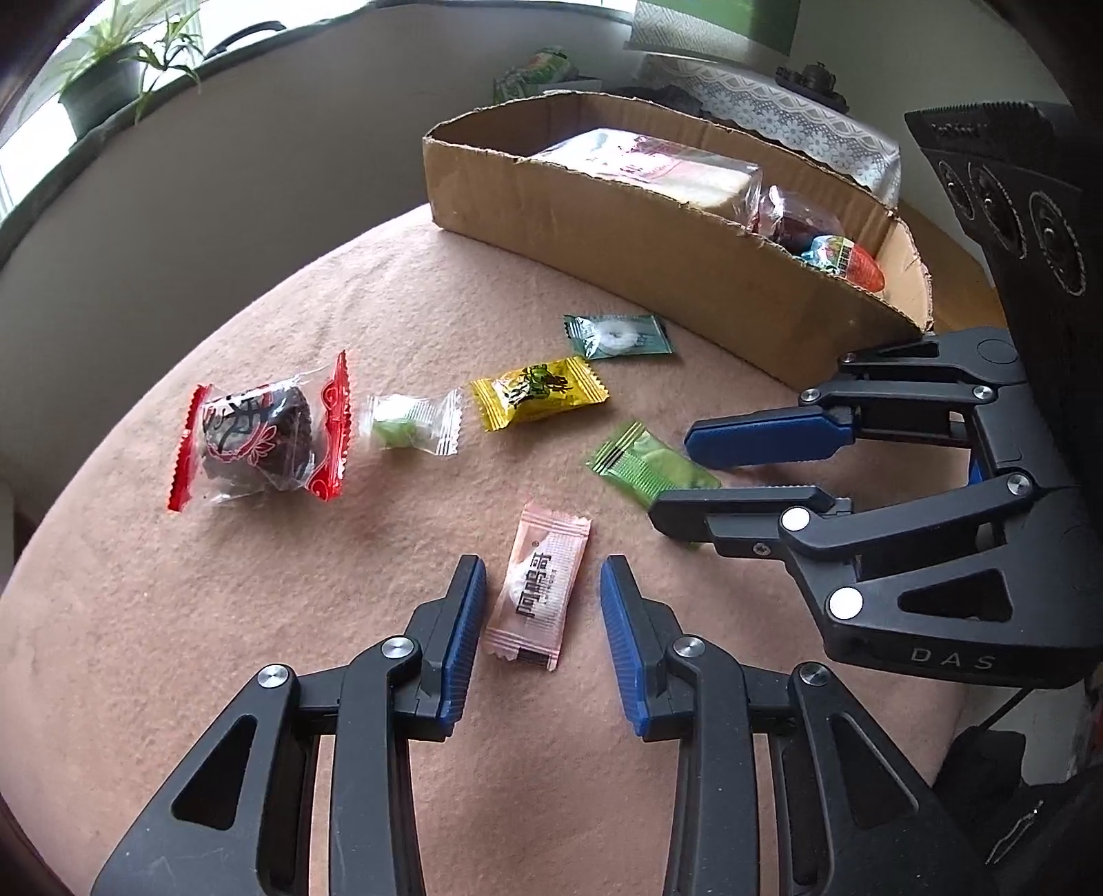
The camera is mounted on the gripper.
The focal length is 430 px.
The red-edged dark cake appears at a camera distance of 0.118 meters.
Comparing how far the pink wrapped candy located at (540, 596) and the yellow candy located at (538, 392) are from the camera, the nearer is the pink wrapped candy.
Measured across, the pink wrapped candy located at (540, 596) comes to 0.020 meters.
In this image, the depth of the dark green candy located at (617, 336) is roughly 0.171 meters.
